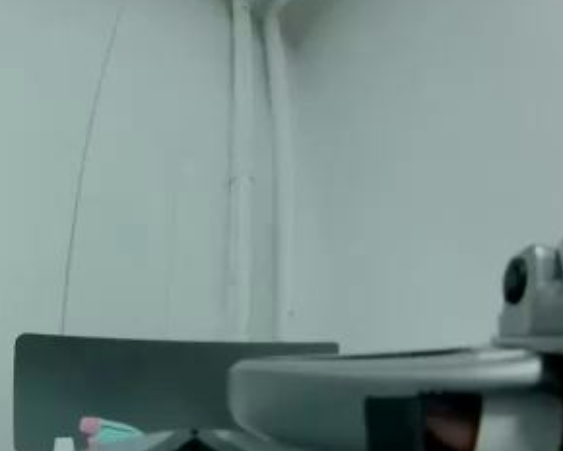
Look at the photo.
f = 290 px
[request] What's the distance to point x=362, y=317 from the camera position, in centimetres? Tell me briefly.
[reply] Maybe 96.3cm.
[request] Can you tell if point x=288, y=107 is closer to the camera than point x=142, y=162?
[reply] no
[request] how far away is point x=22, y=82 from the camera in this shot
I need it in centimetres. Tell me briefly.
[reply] About 62.8cm from the camera.
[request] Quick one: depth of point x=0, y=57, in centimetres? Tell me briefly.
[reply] That's 59.2cm.
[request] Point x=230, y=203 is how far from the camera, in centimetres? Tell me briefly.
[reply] The depth is 101.9cm.
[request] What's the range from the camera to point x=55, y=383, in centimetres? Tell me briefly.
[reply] Looks like 35.0cm.
